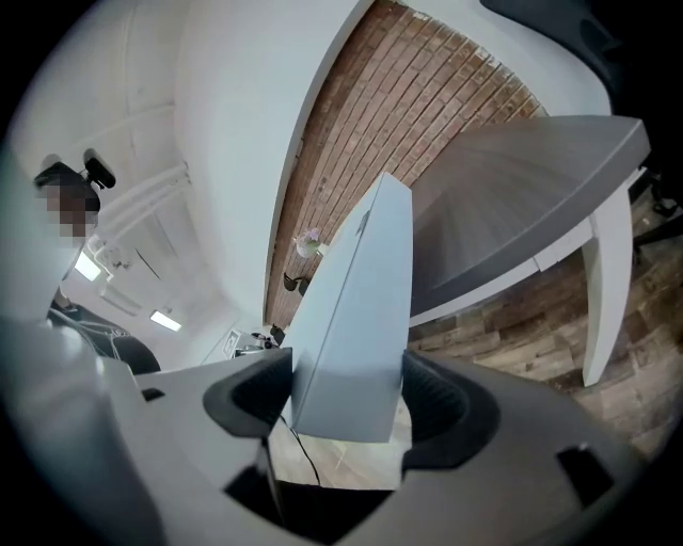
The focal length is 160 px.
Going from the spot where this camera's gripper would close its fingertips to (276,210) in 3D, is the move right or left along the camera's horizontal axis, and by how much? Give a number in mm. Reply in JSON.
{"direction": "left", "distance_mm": 525}

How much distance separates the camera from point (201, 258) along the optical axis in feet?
8.985

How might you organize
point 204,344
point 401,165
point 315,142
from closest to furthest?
point 401,165
point 315,142
point 204,344

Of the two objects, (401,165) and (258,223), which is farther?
(258,223)

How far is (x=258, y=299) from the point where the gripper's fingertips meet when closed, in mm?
3098

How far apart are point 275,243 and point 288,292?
3.000 ft

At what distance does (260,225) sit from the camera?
1312mm

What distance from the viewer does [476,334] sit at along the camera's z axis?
71.3 cm

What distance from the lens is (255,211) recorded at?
47.90 inches

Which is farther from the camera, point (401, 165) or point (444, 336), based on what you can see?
point (444, 336)

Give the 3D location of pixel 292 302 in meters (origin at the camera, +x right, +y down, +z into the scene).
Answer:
(-0.820, 0.480, 2.470)

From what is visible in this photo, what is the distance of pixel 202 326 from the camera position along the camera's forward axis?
357.8cm

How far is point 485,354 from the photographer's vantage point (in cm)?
60.1

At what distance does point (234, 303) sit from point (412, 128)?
5110 millimetres

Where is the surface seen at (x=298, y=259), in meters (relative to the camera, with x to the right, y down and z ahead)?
(-0.490, -0.133, 1.663)

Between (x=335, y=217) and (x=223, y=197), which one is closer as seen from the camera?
(x=335, y=217)

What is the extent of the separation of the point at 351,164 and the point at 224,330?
5.157m

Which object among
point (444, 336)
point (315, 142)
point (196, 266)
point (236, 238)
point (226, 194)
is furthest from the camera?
point (196, 266)

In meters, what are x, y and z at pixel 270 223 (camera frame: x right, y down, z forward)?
(-0.615, -0.406, 1.239)

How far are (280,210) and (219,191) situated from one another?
2.448 ft

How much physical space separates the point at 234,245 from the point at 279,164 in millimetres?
1407

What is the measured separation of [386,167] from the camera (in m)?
0.767

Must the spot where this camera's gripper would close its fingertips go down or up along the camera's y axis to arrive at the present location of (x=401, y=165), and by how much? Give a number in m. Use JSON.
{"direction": "up", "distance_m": 0.609}

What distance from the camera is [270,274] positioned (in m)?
2.163

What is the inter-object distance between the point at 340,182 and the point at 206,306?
17.075 ft

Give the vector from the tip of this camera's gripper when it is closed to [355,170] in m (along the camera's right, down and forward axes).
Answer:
(0.073, -0.646, 0.734)

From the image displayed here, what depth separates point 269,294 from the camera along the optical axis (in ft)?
8.955
